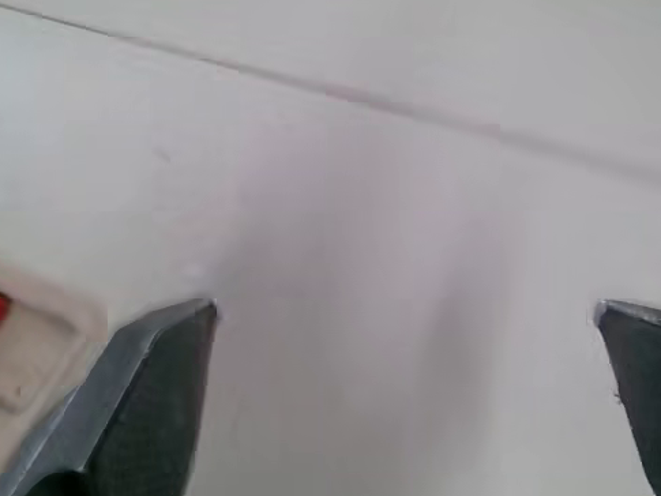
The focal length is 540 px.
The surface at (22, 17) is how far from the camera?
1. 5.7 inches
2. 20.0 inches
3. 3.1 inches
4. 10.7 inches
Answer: 4
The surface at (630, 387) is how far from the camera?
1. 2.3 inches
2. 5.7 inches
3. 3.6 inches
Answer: 3
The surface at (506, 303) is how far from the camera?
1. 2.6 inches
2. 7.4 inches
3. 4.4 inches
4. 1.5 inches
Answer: 2
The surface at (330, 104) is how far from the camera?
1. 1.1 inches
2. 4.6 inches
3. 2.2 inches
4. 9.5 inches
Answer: 4
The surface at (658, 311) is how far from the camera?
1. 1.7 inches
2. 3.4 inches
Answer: 2
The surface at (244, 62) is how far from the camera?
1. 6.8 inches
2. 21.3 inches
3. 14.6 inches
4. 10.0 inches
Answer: 4
